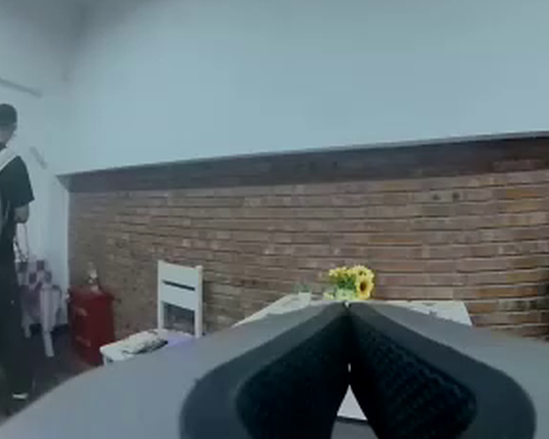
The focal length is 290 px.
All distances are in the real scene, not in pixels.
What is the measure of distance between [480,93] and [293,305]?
117.7 centimetres

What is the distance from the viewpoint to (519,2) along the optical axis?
0.71 metres

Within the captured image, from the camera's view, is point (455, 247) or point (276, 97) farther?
point (276, 97)

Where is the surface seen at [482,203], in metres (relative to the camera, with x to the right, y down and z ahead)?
(0.843, -0.039, 0.994)

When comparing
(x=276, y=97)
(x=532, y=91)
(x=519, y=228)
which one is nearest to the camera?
(x=532, y=91)

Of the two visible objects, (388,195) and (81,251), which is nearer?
(388,195)

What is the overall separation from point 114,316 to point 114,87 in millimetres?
1666

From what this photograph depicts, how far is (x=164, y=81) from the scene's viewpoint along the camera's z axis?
1.68 m

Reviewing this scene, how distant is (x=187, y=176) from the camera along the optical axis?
1.75m

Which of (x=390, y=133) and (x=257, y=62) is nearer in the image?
(x=390, y=133)

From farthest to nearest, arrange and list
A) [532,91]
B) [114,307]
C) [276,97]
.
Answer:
[114,307]
[276,97]
[532,91]

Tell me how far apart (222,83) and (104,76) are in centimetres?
128.2

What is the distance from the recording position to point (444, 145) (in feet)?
3.47

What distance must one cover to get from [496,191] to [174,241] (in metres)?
1.74

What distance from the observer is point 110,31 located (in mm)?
2074

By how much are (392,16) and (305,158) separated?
0.79 m

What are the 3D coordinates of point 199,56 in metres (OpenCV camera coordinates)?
(-0.475, -0.920, 1.542)

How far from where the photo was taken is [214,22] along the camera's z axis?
1497 mm

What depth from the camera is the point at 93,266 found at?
2278 millimetres

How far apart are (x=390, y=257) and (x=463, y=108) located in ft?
2.29

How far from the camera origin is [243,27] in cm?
139.3

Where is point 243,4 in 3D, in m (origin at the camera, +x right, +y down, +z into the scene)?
(-0.233, -1.201, 1.399)

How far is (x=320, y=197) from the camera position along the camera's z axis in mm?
1345
